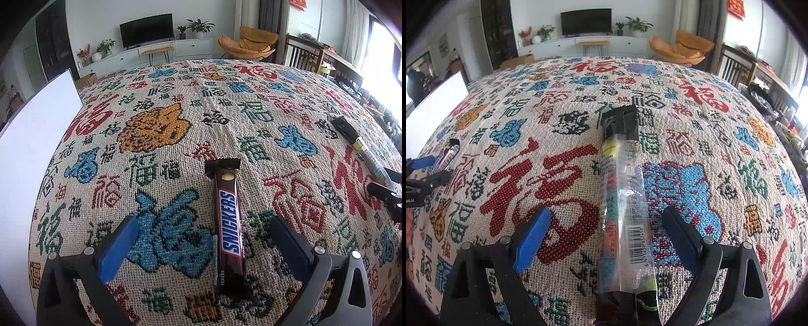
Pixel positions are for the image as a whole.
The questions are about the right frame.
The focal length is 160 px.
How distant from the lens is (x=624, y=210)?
0.318 feet

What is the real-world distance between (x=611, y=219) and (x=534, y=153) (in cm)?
10.4

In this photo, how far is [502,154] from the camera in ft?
0.486

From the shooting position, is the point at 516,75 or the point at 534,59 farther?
the point at 534,59

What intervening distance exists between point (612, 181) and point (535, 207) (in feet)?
0.214

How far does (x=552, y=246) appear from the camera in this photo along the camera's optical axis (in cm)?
9.4

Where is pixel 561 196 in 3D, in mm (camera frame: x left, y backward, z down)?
(35, -119, 24)

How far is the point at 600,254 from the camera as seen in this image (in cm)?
8.4

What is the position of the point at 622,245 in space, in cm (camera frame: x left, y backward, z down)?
(-1.0, -8.2, 4.7)

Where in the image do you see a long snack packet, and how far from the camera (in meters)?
(622, 188), 0.108 meters

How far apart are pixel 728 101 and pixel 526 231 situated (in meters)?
0.401

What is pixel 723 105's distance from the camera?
0.220 metres

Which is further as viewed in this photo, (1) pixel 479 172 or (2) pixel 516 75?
(2) pixel 516 75

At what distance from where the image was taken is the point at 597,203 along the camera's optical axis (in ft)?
0.381

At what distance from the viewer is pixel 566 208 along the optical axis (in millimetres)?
113

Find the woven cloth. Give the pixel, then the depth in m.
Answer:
(682, 112), 0.192 m

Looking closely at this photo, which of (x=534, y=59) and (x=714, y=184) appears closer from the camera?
(x=714, y=184)

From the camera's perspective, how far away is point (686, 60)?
1124 millimetres

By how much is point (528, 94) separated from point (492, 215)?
0.732ft
